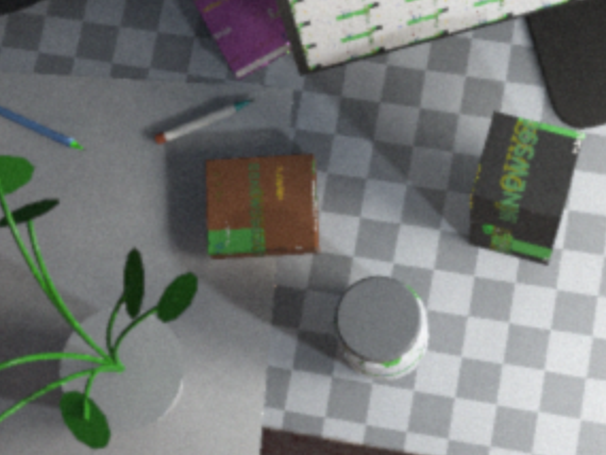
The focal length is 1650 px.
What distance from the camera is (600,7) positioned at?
53.61 inches

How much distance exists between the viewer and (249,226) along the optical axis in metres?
1.33

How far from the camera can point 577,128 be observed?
53.17 inches

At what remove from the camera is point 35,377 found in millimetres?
1351

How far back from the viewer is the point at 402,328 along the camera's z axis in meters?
1.23

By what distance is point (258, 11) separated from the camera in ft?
4.51

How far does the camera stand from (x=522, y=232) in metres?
1.24

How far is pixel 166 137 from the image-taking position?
137.3 cm

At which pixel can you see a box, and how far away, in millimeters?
(262, 207), 1334 millimeters
